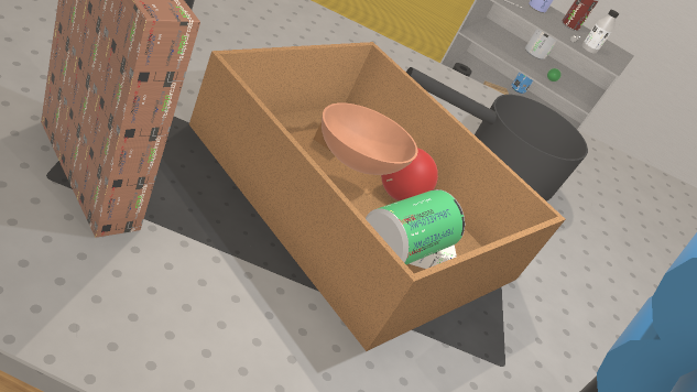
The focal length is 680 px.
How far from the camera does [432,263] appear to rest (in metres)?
0.889

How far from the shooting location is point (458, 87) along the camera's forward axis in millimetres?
1352

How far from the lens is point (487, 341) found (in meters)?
0.844

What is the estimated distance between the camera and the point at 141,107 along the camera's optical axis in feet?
2.060

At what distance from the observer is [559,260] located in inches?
40.90

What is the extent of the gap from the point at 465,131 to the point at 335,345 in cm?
37.8

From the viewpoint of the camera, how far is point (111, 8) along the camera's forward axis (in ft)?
2.014

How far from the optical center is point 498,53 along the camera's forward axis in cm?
236.3

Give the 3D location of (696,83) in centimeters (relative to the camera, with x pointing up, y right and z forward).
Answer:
(42.8, 131.3, 265.7)

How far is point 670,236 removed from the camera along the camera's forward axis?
1.231 metres

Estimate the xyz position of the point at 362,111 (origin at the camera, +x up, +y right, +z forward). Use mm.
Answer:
(119, 20, 961)

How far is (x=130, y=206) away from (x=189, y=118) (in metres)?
0.255

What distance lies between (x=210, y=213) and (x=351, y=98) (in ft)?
1.252

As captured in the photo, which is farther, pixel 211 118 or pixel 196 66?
pixel 196 66

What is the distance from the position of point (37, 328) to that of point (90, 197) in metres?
0.156
